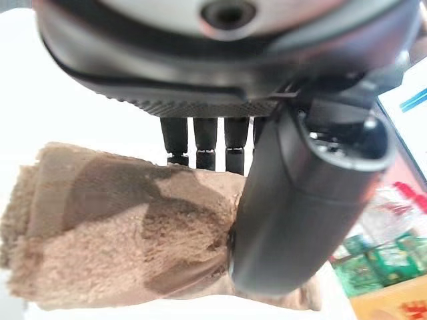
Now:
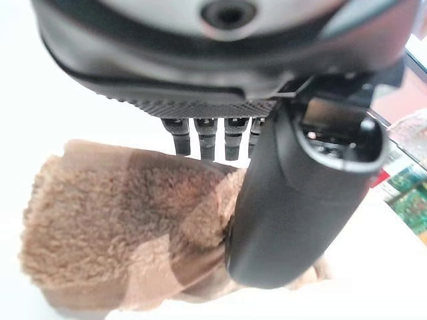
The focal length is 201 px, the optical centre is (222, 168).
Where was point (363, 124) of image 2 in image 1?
on the gripper
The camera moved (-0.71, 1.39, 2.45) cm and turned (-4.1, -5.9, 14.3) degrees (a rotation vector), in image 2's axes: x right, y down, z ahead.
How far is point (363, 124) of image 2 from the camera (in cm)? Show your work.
Match in image 1: it moves with the camera, so can't triangulate
Estimated depth ~ 6.2 cm
